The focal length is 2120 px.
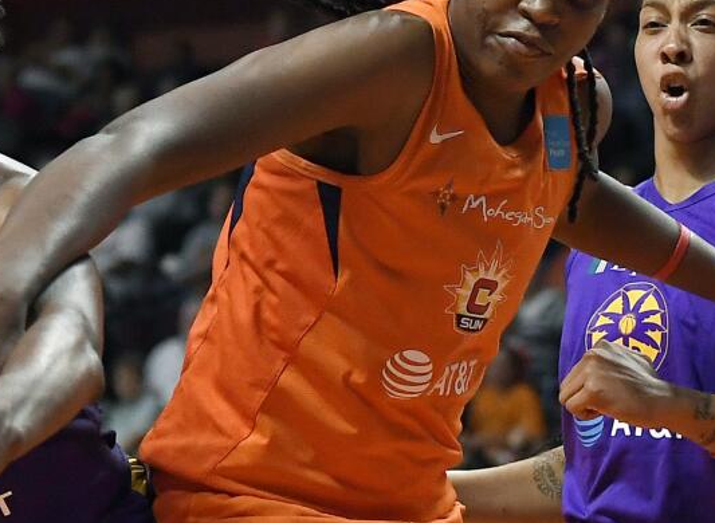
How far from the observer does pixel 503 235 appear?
3197mm

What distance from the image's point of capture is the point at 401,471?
3.21 meters

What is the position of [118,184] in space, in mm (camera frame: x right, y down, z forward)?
(-285, -92, 2532)

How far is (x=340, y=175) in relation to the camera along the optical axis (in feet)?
10.0

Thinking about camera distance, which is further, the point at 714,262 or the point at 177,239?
the point at 177,239

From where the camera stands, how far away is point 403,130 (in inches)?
120

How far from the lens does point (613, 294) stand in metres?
3.85

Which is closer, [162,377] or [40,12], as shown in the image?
[162,377]

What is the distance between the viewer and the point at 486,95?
10.3ft

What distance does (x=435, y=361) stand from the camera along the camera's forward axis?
125 inches

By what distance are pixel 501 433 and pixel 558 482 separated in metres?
5.12

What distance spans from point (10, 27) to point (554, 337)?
8.84 m

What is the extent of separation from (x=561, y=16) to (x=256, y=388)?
0.70m

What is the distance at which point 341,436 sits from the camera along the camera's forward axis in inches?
123

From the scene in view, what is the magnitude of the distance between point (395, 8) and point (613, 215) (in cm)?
64

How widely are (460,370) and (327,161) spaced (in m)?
0.40

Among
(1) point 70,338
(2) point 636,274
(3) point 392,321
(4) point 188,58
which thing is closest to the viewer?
(1) point 70,338

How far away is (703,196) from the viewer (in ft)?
12.8

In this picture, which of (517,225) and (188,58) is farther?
(188,58)

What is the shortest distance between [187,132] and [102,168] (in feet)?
0.49

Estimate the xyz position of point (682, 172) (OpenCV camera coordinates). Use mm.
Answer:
(597, -163, 3970)

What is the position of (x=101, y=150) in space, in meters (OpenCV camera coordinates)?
(-0.31, -0.13, 2.56)

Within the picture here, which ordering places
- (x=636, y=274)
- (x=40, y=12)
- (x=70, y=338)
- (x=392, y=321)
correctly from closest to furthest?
(x=70, y=338) → (x=392, y=321) → (x=636, y=274) → (x=40, y=12)
